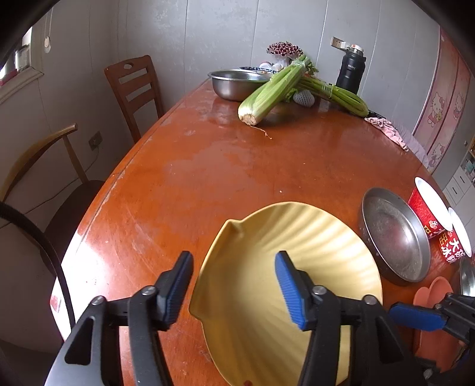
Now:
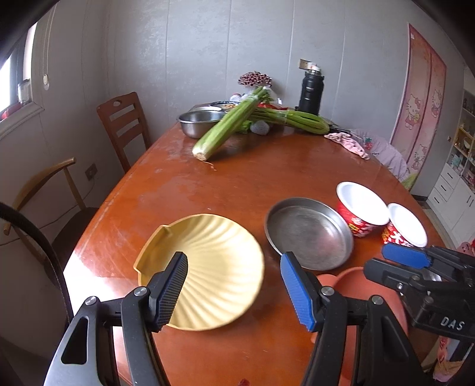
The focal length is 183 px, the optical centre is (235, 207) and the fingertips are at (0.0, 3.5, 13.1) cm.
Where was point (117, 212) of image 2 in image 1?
[132, 189]
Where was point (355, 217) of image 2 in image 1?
[434, 219]
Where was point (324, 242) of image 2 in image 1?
[404, 245]
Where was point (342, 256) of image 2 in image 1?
[420, 262]
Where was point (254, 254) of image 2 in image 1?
[367, 265]
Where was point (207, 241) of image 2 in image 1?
[294, 244]
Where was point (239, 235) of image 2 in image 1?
[344, 235]
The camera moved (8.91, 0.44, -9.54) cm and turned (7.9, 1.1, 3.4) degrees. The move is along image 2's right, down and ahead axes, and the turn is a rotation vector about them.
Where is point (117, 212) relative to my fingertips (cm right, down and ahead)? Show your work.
Same point in image 1: (132, 189)
Lens distortion: too large to triangulate
Estimated depth ≈ 28.0 cm
Right of the camera ≈ -21.3 cm
Down from the camera ≈ 0.8 cm
From the fingertips = (right, down, depth) - fingertips = (-21.3, 0.8, 28.0) - (0.0, 3.5, 13.1) = (-21.3, -2.7, 14.9) cm
Between the fingers? no
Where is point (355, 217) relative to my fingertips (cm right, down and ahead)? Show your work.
Same point in image 1: (434, 219)
Lens distortion: too large to triangulate
Estimated depth ≈ 23.5 cm
Right of the camera ≈ 18.2 cm
Down from the camera ≈ 1.4 cm
From the fingertips = (right, down, depth) - fingertips = (18.2, 1.4, 23.5) - (0.0, 3.5, 13.1) = (18.2, -2.1, 10.4) cm
Between the fingers? no
